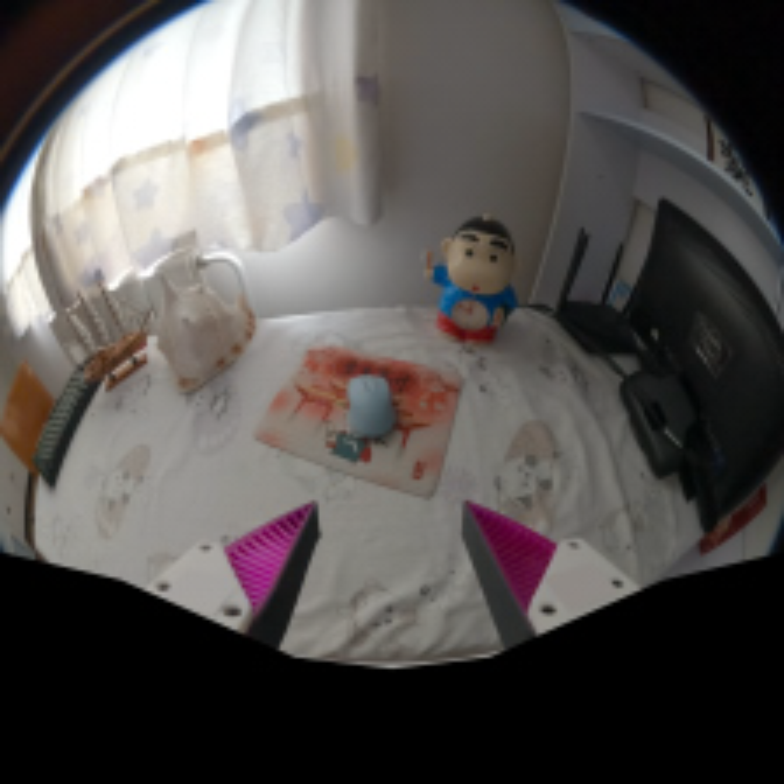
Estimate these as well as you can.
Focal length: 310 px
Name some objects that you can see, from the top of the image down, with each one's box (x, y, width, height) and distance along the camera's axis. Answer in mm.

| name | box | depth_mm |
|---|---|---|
| cartoon boy figurine | [424, 214, 94, 129] | 411 |
| white ceramic pitcher | [158, 270, 98, 122] | 414 |
| red mouse pad | [256, 346, 206, 151] | 427 |
| light blue computer mouse | [346, 374, 50, 64] | 408 |

